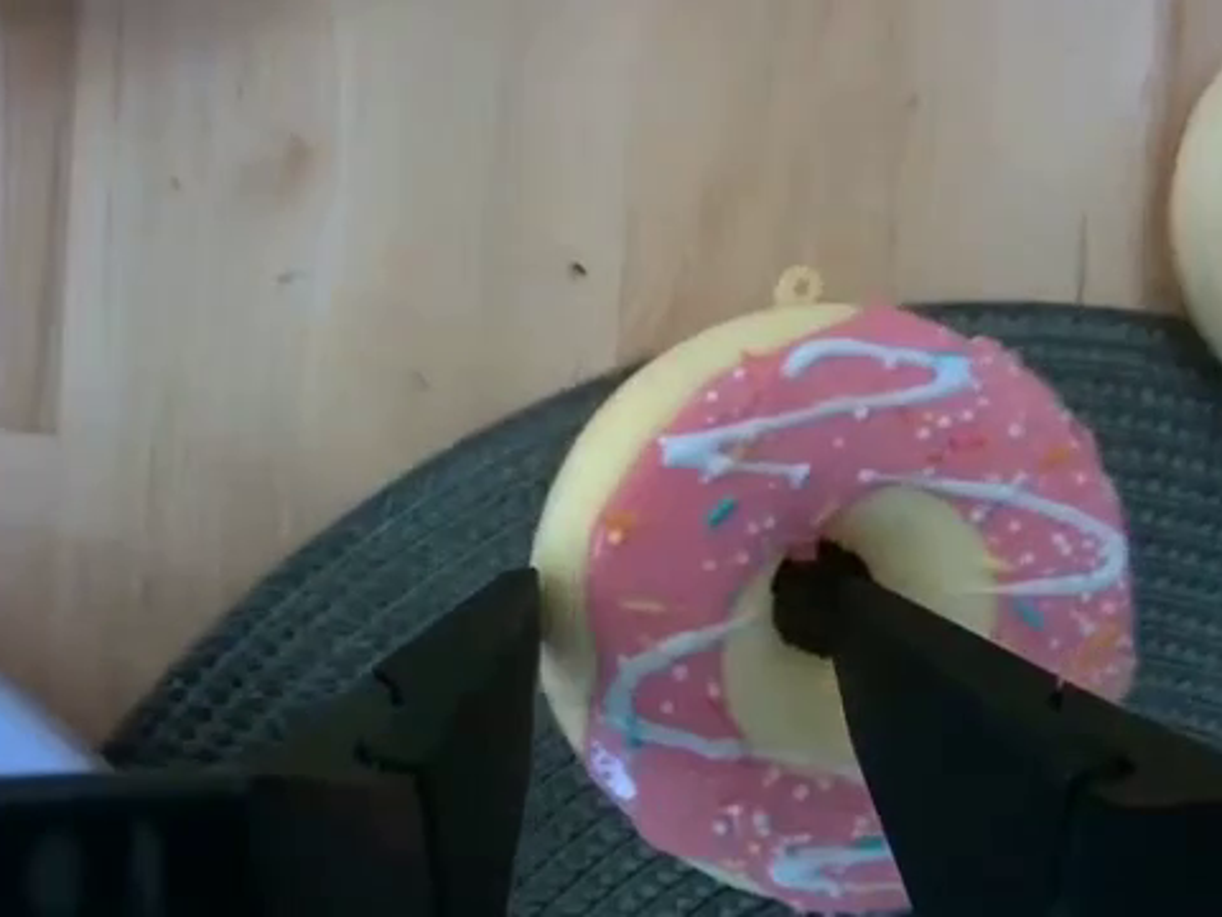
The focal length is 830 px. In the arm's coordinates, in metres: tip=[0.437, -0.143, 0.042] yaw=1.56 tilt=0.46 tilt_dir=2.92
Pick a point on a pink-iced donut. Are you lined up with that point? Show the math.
Pink-iced donut: pixel (871, 485)
Going straight down, the gripper lands at: (699, 611)
Gap right in the image ~ 0.021 m
Gap up in the image ~ 0.016 m
Image right, in the arm's axes = (cos(yaw), sin(yaw)) = (cos(1.56), sin(1.56)) = (0.011, 1.000)
Image up, in the arm's axes = (-sin(yaw), cos(yaw)) = (-1.000, 0.011)
Move = gap right * image right + gap up * image up = 0.021 * (0.011, 1.000) + 0.016 * (-1.000, 0.011) = (-0.016, 0.021) m
New position = tip + move = (0.437, -0.143) + (-0.016, 0.021) = (0.421, -0.122) m
Length of the move = sqrt((-0.016)**2 + 0.021**2) = 0.026 m
Lined up (within 0.02 m)? 0.026 >= 0.02, so no
